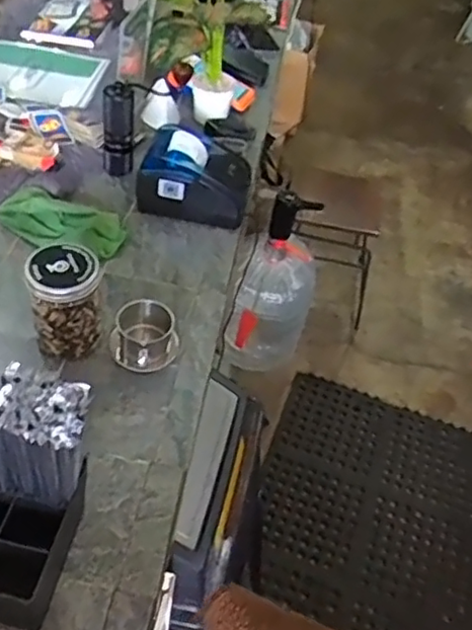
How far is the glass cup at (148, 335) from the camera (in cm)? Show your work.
Edges: (144, 298), (144, 373)
Actual span ≈ 9.8 cm
Span in the image = 373 - 298 = 75 px
Focal length ≈ 630 px
Distance = focal length × actual span / span in the image = 630 × 9.8 / 75 = 82.3 cm
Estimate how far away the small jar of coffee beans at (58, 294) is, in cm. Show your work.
Edges: (63, 243), (62, 360)
Actual span ≈ 15.0 cm
Span in the image = √((63 - 62)² + (360 - 243)²) = 117 px
Distance = focal length × actual span / span in the image = 630 × 15.0 / 117 = 80.8 cm
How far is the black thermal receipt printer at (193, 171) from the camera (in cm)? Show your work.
Edges: (138, 168), (250, 190)
Actual span ≈ 18.8 cm
Span in the image = √((250 - 138)² + (190 - 168)²) = 114 px
Distance = focal length × actual span / span in the image = 630 × 18.8 / 114 = 103.9 cm
